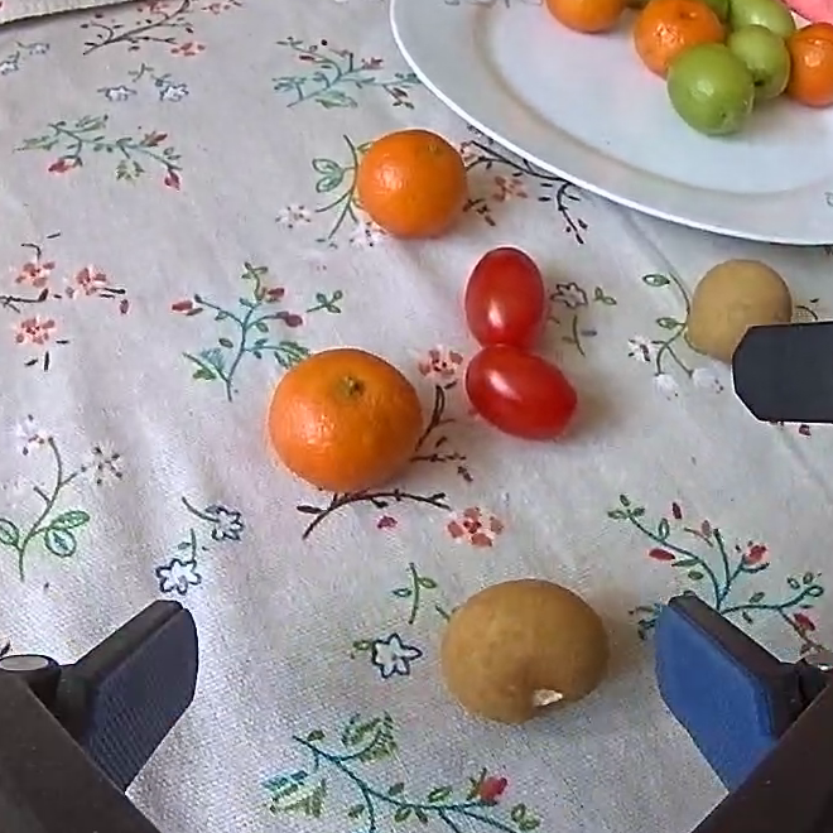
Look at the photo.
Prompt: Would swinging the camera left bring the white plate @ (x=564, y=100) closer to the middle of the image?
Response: no

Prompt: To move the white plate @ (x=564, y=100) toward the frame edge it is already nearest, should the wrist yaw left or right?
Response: left

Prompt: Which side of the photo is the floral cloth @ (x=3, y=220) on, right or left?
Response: left

